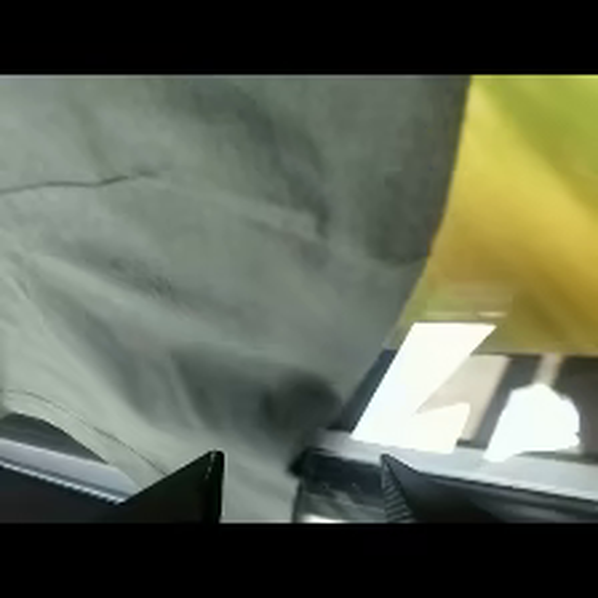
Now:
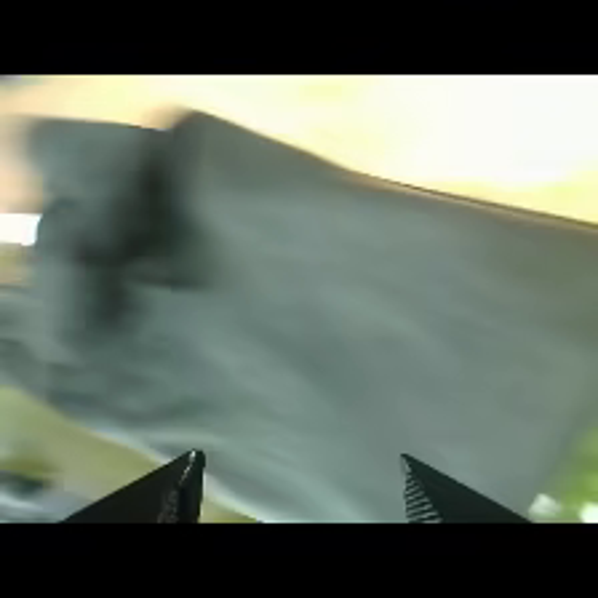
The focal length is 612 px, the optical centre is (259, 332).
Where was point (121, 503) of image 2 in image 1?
on the gripper
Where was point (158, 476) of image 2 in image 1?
on the gripper
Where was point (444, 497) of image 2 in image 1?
on the gripper
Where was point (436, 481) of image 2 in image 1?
on the gripper
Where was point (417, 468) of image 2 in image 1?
on the gripper
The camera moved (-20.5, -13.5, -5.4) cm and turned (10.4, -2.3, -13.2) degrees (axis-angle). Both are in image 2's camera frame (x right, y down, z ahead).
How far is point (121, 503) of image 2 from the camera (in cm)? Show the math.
In image 1: it moves with the camera, so can't triangulate
Depth by eye ≈ 14.5 cm
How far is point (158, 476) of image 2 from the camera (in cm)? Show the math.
In image 1: it moves with the camera, so can't triangulate
Depth by eye ≈ 16.7 cm
